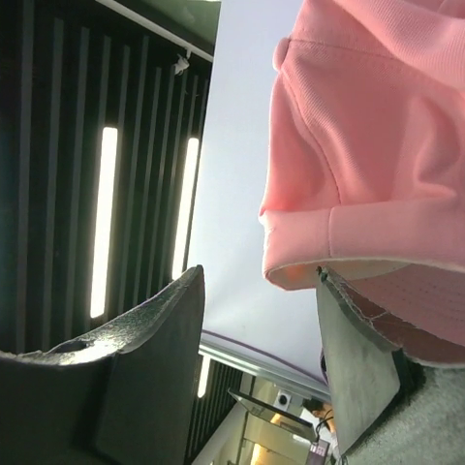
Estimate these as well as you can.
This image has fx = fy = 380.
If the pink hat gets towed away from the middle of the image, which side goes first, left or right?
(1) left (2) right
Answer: 2
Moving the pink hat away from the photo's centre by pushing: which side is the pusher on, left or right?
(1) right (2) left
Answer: 2
